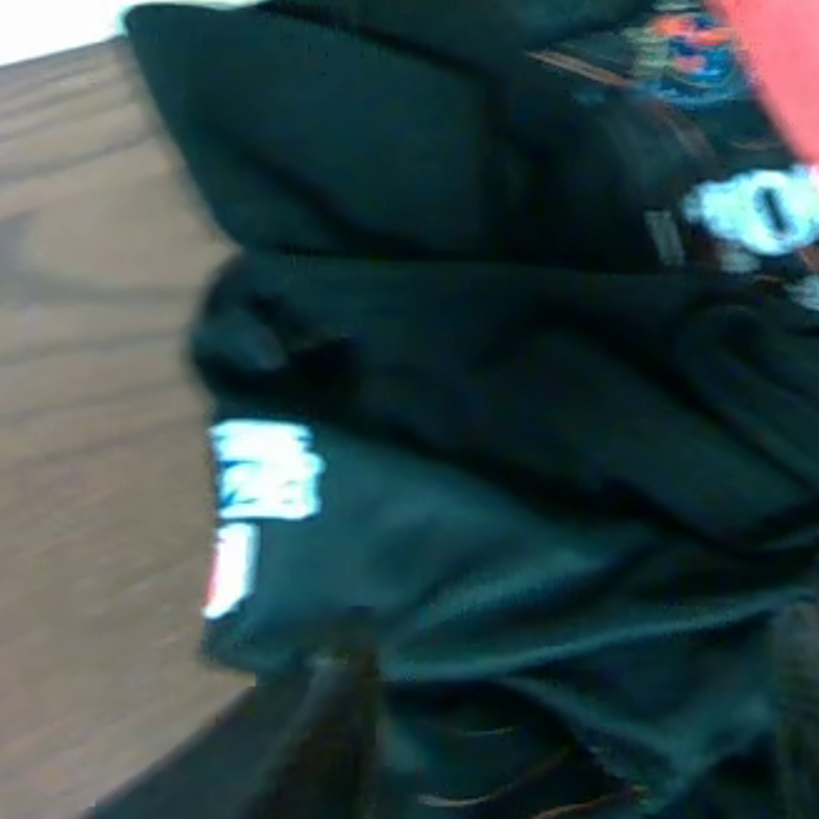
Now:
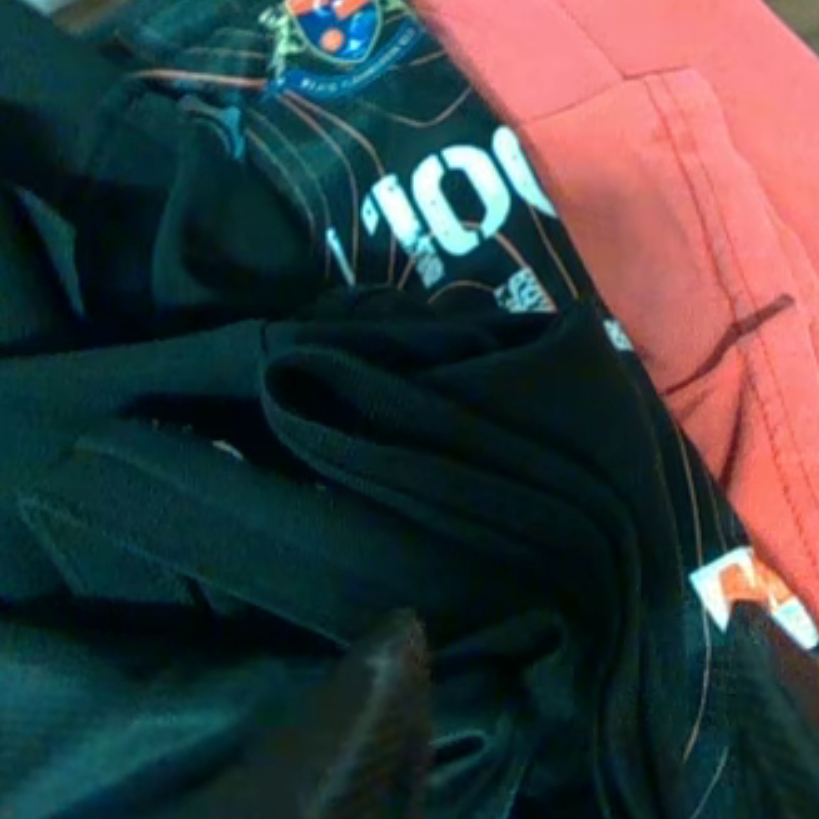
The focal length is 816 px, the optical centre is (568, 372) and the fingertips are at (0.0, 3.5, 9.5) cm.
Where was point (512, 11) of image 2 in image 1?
[806, 67]
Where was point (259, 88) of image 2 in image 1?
[627, 87]
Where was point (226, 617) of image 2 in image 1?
[594, 491]
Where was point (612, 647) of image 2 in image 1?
out of view
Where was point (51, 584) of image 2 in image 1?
[471, 442]
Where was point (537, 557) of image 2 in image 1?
out of view
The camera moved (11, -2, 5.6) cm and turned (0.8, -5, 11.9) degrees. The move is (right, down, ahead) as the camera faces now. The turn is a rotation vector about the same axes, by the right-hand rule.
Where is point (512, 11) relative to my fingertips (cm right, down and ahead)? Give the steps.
Same point in image 1: (806, 67)
Lens distortion: small
Without the rotation = (806, 67) rotated by (-0.8, 5, -11.9) degrees = (814, 21)
Disparity in x = 814 - 512 = 302 px
Pixels from centre = 814 - 568 = 246 px
Depth = (focal length × move right - pixels from centre × move ahead) / disparity = (816 × 11 - 246 × 5.6) / 302 = (8976 - 1377.6) / 302 = 7598.4 / 302 = 25.2 cm
Right of the camera = (x - centre x) × depth / focal length = (512 - 568) × 25.2 / 816 = -1.7 cm
Down from the camera = (y - centre y) × depth / focal length = (11 - 372) × 25.2 / 816 = -11.1 cm
From the fingertips = (right, down, depth) - fingertips = (-1.7, -11.1, 25.2) - (0.0, 3.5, 9.5) = (-1.7, -14.6, 15.7) cm
Between the fingers? no
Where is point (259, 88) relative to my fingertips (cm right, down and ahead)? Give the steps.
Same point in image 1: (627, 87)
Lens distortion: small
Without the rotation = (627, 87) rotated by (-0.8, 5, -11.9) degrees = (639, 84)
Disparity in x = 639 - 259 = 380 px
Pixels from centre = 639 - 568 = 71 px
Depth = (focal length × move right - pixels from centre × move ahead) / disparity = (816 × 11 - 71 × 5.6) / 380 = (8976 - 397.6) / 380 = 8578.4 / 380 = 22.6 cm
Right of the camera = (x - centre x) × depth / focal length = (259 - 568) × 22.6 / 816 = -8.6 cm
Down from the camera = (y - centre y) × depth / focal length = (88 - 372) × 22.6 / 816 = -7.9 cm
From the fingertips = (right, down, depth) - fingertips = (-8.6, -7.9, 22.6) - (0.0, 3.5, 9.5) = (-8.6, -11.4, 13.1) cm
Between the fingers? no
